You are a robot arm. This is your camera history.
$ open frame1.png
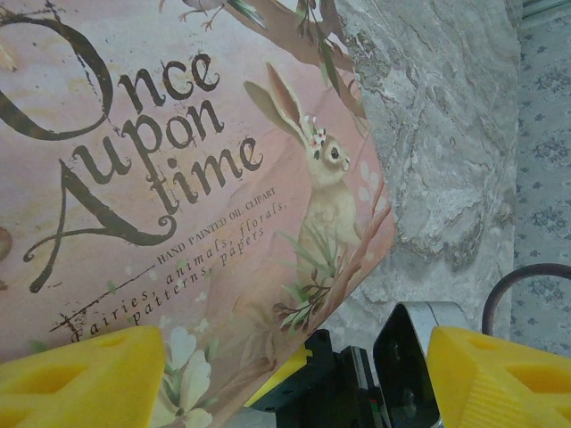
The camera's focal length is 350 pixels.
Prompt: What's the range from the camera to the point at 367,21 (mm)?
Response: About 291 millimeters

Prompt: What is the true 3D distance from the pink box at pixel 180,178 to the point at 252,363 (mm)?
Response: About 66 millimeters

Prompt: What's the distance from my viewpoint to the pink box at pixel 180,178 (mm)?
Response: About 99 millimeters

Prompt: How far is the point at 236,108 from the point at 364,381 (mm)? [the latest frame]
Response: About 137 millimeters

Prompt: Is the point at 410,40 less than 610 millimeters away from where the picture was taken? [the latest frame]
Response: Yes

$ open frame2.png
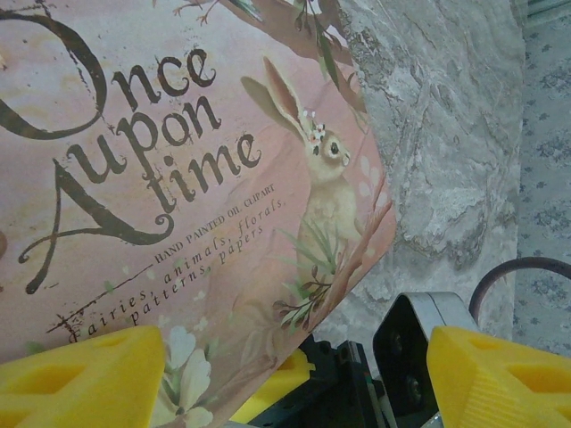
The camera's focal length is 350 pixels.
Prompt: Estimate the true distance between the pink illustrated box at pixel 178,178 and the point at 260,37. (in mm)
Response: About 56 millimeters

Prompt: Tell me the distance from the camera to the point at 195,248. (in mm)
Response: About 103 millimeters

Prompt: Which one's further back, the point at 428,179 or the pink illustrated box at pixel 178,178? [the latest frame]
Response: The point at 428,179

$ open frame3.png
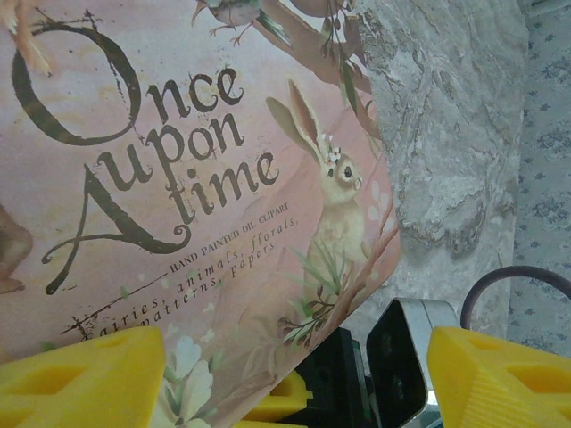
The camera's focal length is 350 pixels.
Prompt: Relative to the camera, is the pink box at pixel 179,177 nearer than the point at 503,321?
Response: Yes

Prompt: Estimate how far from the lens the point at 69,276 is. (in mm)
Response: About 80 millimeters

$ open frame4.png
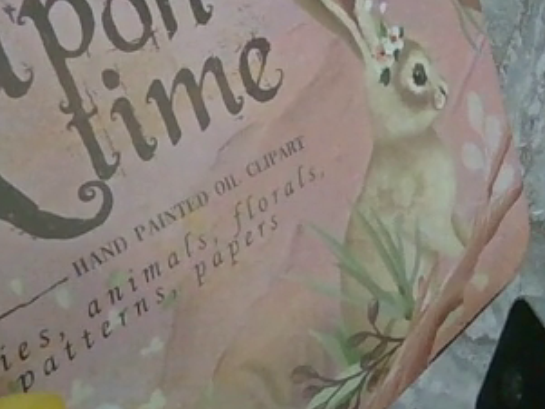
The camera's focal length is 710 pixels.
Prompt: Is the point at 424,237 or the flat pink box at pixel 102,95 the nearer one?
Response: The flat pink box at pixel 102,95

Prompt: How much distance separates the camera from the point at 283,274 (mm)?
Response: About 125 millimeters

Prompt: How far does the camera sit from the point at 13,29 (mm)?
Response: About 94 millimeters

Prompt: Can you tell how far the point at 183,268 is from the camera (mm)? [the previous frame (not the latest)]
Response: About 98 millimeters

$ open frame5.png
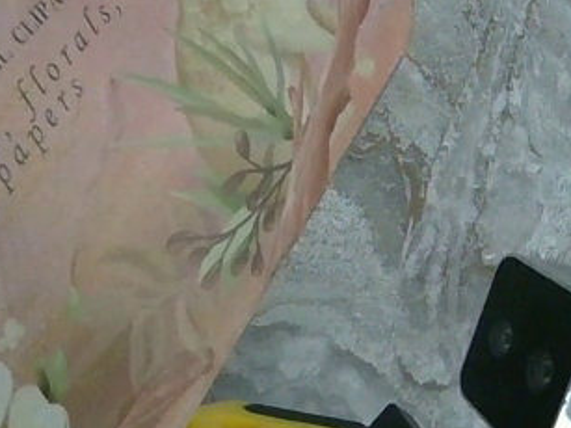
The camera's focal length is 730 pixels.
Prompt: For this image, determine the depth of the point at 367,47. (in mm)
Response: About 141 millimeters

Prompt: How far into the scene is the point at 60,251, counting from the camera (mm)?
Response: About 103 millimeters

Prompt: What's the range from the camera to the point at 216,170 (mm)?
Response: About 121 millimeters

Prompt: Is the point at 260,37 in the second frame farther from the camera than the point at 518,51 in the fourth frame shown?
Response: No

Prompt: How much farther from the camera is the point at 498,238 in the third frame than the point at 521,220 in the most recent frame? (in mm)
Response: 148 millimeters

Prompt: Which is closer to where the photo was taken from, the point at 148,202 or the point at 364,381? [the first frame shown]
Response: The point at 148,202

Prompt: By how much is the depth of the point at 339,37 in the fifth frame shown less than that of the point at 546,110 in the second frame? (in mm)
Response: 450 millimeters

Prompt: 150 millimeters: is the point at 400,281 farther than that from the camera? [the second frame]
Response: Yes

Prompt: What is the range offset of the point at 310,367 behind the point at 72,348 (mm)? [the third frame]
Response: About 91 millimeters

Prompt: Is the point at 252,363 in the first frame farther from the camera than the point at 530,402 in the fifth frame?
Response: No

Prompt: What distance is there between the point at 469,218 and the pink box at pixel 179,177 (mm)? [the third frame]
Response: About 423 millimeters

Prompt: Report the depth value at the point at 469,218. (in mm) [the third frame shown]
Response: About 433 millimeters

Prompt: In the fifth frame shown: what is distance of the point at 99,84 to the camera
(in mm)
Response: About 106 millimeters

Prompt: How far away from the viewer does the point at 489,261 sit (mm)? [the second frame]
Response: About 479 millimeters

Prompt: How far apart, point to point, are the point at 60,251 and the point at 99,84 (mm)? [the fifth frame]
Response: About 25 millimeters

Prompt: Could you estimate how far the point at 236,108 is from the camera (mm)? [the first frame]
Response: About 110 millimeters

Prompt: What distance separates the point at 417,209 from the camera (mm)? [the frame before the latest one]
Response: About 145 millimeters

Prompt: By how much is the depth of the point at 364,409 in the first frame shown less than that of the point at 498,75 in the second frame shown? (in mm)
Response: 326 millimeters

